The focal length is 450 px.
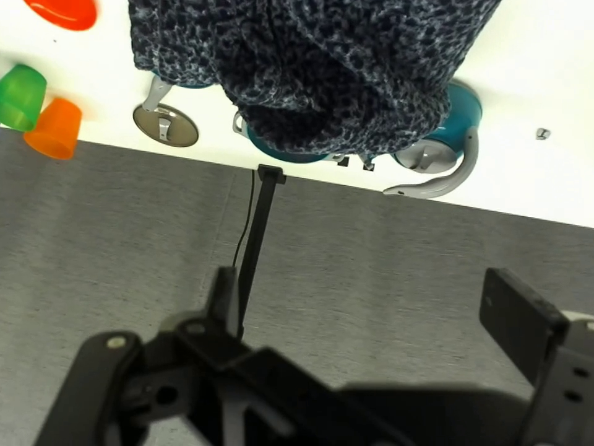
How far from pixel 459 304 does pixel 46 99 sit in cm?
98.0

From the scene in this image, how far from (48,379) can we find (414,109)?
99.4cm

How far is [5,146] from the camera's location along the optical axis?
1.176 meters

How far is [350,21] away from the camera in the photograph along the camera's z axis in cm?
36.2

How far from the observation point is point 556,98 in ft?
1.692

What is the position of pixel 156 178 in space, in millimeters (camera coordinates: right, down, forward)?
(-362, -116, 1152)

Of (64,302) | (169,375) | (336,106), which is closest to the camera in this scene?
(169,375)

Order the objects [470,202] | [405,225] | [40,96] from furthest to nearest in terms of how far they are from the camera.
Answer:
[405,225], [470,202], [40,96]

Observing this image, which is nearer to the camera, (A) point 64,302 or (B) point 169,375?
(B) point 169,375

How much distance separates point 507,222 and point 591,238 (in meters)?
0.213

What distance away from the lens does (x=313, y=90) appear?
400 millimetres

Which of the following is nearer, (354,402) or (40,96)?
(354,402)

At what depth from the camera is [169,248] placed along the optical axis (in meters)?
1.094

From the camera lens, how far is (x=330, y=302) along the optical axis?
111.5 cm

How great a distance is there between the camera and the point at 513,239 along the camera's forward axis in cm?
118.1

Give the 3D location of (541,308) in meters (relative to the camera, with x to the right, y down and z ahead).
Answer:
(0.068, 0.024, 0.131)

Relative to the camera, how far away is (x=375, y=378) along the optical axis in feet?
3.483

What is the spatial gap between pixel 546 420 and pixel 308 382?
4.1 cm

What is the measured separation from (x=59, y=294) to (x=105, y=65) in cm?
66.0

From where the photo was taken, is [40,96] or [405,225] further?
[405,225]

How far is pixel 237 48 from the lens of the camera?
1.275ft

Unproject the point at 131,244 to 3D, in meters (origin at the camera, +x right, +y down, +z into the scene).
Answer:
(-0.407, 0.054, 1.092)

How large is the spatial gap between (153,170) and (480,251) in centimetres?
85.7
